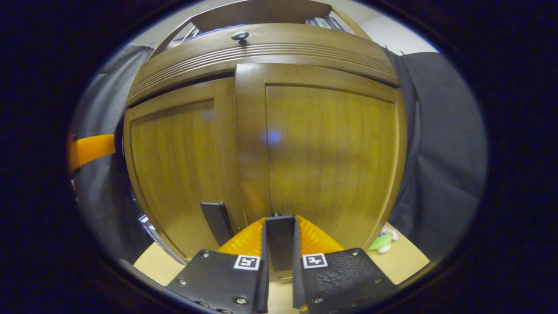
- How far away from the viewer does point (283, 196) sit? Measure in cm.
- About 16 centimeters
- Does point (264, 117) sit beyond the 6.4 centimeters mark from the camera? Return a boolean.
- True
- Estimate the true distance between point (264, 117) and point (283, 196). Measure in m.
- About 0.10 meters
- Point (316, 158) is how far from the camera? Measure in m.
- About 0.15 meters
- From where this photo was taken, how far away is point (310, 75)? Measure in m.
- About 0.12 meters
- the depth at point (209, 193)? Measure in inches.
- About 6 inches
